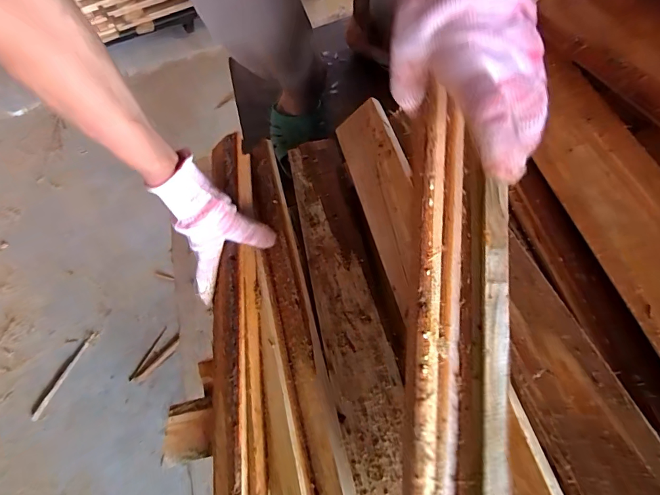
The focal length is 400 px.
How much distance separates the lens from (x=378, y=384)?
41.4 centimetres

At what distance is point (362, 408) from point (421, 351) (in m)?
0.157

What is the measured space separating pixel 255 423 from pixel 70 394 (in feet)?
3.986

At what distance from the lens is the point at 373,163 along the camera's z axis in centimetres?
46.2

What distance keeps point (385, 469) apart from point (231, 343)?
202 mm

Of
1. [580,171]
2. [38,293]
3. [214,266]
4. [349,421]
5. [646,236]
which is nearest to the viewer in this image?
[646,236]

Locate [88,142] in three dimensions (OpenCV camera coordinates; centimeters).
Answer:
(-100.2, -44.2, 164.5)

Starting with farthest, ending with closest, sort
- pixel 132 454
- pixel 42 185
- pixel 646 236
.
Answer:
pixel 42 185 → pixel 132 454 → pixel 646 236

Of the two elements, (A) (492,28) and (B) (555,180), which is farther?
(B) (555,180)

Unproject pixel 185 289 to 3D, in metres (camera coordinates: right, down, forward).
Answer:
(-0.341, 0.097, 0.955)

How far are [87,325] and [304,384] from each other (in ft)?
4.279

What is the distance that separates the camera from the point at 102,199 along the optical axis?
158.0cm

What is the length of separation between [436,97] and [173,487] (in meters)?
1.362

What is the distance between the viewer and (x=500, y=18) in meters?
0.243

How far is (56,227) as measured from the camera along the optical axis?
5.175 ft

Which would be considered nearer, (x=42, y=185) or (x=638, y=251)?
(x=638, y=251)

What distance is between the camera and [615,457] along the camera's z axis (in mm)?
285

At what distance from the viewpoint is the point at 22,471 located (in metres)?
1.277

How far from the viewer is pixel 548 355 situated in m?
0.322

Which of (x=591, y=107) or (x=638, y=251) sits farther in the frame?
(x=591, y=107)

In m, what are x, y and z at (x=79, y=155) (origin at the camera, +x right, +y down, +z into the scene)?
(-1.028, -0.384, 1.630)

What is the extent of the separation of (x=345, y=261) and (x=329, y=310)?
61mm

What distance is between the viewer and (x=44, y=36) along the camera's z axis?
0.290m
